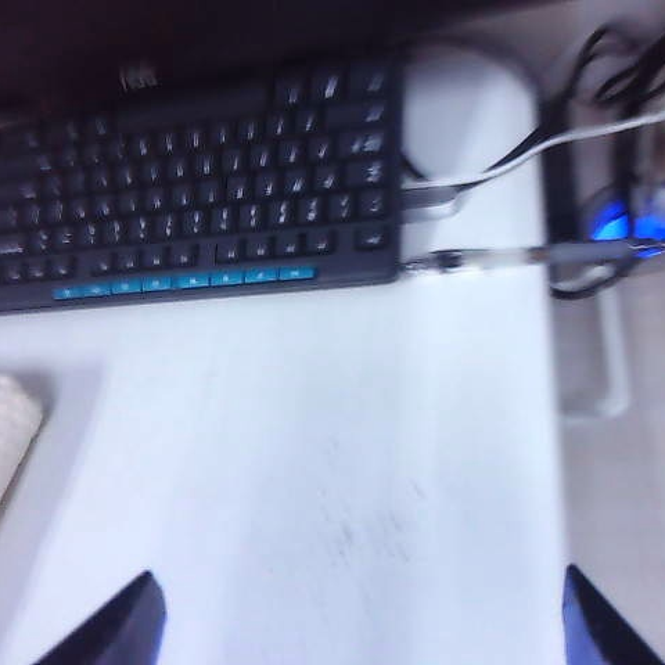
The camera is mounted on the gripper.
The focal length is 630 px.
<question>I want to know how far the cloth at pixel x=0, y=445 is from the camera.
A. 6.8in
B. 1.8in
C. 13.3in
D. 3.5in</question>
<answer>C. 13.3in</answer>
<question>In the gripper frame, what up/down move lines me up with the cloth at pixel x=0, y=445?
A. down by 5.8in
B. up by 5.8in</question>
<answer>A. down by 5.8in</answer>
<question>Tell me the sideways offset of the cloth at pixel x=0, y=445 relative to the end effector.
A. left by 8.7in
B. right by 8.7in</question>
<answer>A. left by 8.7in</answer>
